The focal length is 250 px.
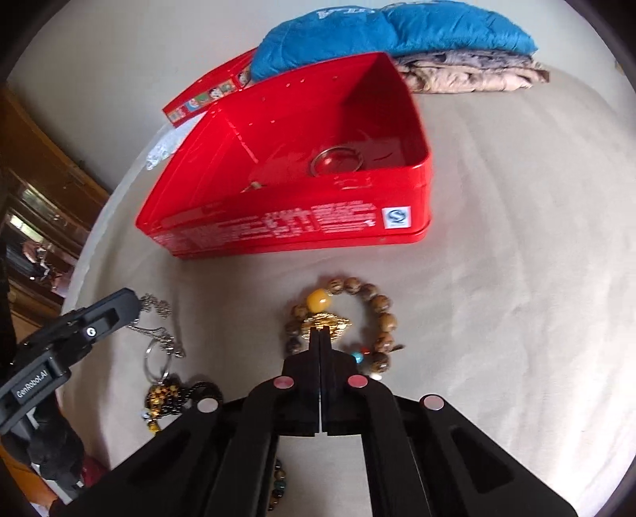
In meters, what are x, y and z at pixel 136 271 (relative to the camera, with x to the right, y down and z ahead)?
(-0.247, 0.001, 0.267)

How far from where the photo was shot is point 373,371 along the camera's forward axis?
0.127 meters

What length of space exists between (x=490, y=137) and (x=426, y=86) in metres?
0.112

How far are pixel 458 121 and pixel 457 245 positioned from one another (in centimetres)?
16.4

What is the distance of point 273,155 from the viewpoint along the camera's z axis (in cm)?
26.3

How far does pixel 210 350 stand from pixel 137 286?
16.9cm

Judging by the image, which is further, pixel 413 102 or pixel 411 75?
pixel 411 75

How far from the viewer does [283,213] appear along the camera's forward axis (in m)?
0.147

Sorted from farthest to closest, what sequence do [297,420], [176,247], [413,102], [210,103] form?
[210,103] > [176,247] > [413,102] > [297,420]

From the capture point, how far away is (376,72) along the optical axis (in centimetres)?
21.8

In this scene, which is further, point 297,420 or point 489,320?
point 489,320

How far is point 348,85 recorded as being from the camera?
245 millimetres

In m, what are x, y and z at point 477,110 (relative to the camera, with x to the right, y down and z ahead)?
(0.188, -0.189, 0.195)

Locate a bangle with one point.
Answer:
(337, 159)

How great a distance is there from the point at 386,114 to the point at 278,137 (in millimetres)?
139

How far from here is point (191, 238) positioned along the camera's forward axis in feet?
0.619

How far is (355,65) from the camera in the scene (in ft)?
0.711

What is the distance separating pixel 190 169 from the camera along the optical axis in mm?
250
